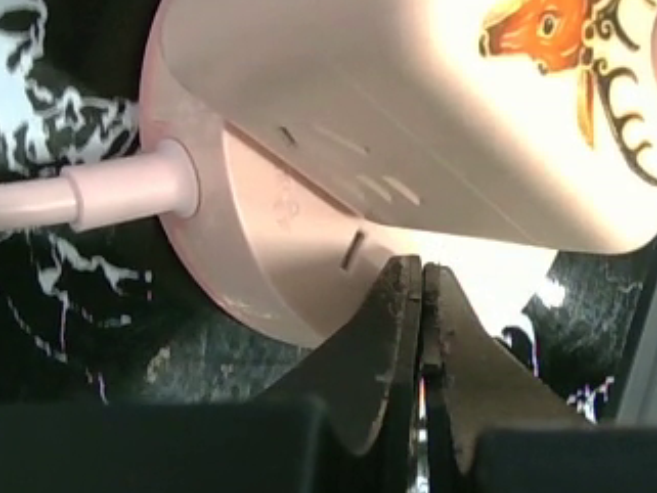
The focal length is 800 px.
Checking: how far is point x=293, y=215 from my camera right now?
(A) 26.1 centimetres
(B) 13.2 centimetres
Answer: B
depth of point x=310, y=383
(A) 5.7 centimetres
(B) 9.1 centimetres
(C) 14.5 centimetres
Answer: B
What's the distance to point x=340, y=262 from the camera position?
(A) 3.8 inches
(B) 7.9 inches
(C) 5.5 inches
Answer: C
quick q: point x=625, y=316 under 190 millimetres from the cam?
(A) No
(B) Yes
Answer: A
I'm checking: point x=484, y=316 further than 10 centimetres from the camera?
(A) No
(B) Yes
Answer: B
